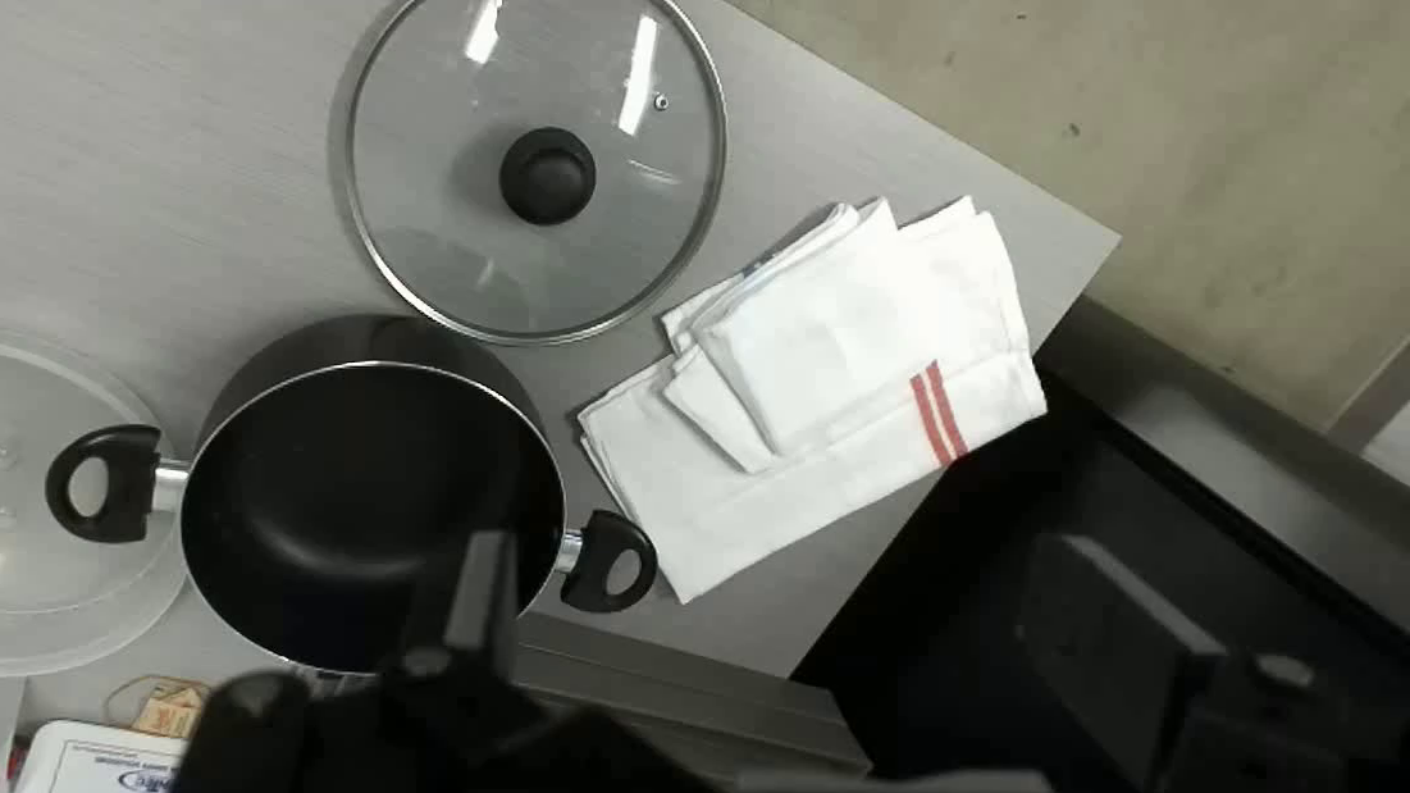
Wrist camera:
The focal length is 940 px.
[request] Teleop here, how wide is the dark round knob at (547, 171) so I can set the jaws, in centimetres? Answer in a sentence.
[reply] The breadth of the dark round knob at (547, 171) is about 5.7 cm.
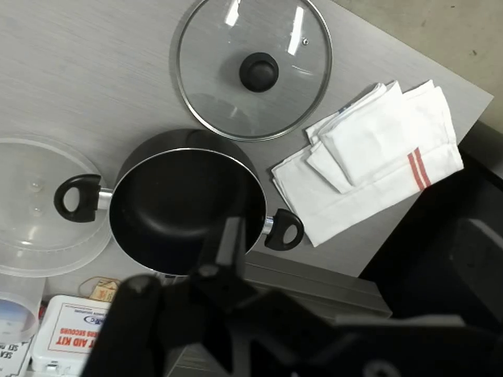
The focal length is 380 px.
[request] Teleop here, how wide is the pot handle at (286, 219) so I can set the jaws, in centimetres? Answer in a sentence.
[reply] The breadth of the pot handle at (286, 219) is about 5.8 cm.
